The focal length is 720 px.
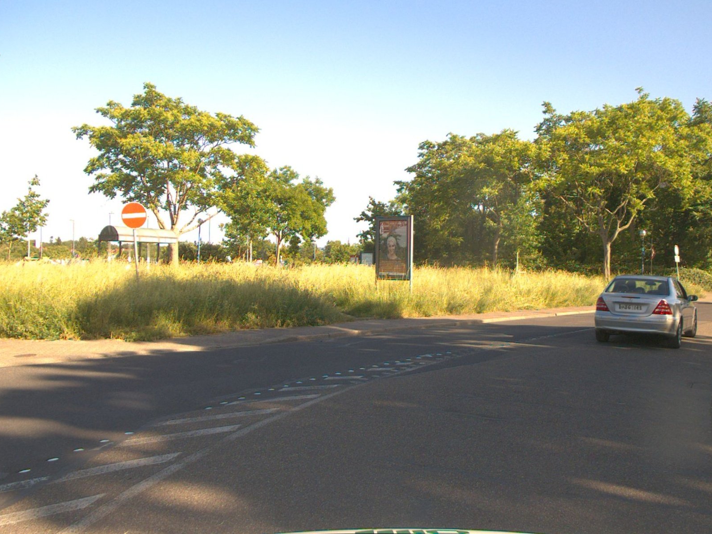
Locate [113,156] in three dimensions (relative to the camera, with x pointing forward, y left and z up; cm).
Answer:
(4548, 1525, 660)

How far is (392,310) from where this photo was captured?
21.0 meters

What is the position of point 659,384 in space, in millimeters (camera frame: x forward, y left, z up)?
(10245, -4363, -1610)

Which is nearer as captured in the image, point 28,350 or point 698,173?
point 28,350

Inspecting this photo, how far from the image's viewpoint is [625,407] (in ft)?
27.7

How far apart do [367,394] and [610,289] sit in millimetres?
8051

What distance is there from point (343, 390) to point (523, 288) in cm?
1971

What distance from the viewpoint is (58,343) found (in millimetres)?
13698

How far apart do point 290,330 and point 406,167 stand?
4182cm

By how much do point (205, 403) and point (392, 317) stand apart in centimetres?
1297

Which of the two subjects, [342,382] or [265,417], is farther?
[342,382]

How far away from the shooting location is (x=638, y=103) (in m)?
43.2

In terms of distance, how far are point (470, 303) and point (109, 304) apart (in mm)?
11781

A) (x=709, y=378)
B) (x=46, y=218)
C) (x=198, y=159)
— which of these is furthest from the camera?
(x=198, y=159)

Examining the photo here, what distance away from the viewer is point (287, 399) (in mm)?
8281

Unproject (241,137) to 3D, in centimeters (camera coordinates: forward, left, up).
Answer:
(4674, 743, 800)

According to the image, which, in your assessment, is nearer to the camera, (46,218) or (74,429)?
(74,429)

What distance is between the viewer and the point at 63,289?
16819 mm

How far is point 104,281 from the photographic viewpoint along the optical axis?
18.3 m

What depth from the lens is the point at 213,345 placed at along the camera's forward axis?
45.5ft

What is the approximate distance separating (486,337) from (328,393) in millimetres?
7996

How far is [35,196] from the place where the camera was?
124 feet

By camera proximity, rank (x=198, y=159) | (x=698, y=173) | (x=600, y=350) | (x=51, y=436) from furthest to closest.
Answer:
1. (x=698, y=173)
2. (x=198, y=159)
3. (x=600, y=350)
4. (x=51, y=436)
